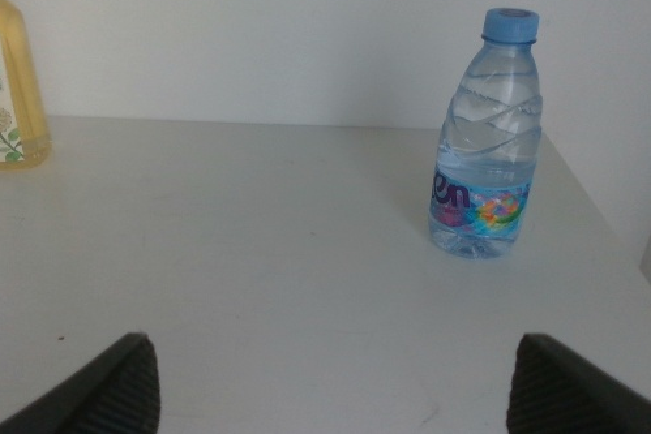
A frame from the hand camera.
* **width of the bottle at (491, 134) in scene:** 0.062 meters
* **the blue cap depth (from camera):** 0.346 meters
* **approx. length of the bottle at (491, 134):** 0.169 meters
